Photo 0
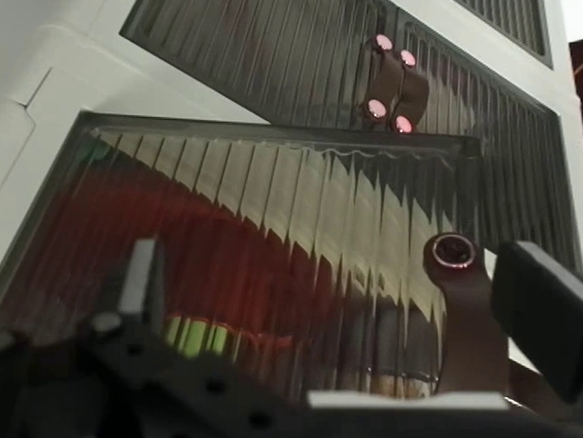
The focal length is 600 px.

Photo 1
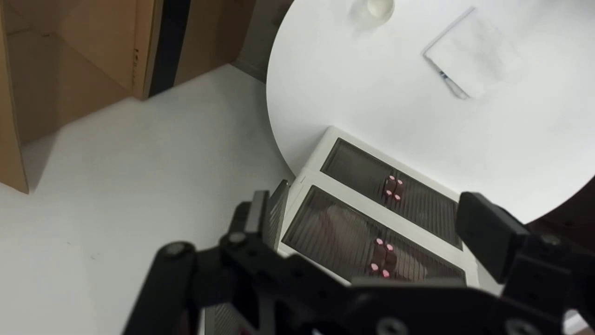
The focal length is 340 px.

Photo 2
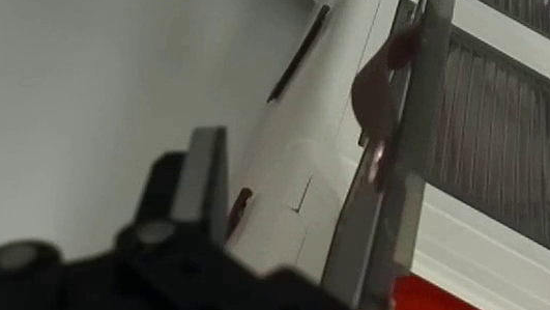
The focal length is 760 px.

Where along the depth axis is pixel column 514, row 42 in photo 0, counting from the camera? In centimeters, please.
about 61.3 cm

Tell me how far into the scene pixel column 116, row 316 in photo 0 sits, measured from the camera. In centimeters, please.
about 11.4 cm

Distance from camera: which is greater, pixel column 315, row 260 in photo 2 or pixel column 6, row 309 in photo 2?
pixel column 315, row 260 in photo 2

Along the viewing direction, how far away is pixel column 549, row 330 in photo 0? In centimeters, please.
about 14.2 cm

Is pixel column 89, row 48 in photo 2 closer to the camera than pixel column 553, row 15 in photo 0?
no

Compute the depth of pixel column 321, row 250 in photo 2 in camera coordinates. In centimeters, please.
about 44.7 cm

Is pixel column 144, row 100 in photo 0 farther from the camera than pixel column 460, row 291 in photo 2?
no

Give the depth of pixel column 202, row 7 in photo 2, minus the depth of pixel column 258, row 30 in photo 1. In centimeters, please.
-65.2 cm

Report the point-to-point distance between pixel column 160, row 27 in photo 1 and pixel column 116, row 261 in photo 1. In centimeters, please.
about 76.0 cm

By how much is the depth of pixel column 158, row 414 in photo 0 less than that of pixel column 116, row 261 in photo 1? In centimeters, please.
72.7 cm

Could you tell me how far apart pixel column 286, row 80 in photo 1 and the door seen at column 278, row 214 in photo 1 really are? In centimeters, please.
about 48.9 cm

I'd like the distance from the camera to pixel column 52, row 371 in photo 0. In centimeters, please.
about 10.6 cm

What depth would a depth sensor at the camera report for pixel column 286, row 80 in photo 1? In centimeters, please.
about 101.6 cm

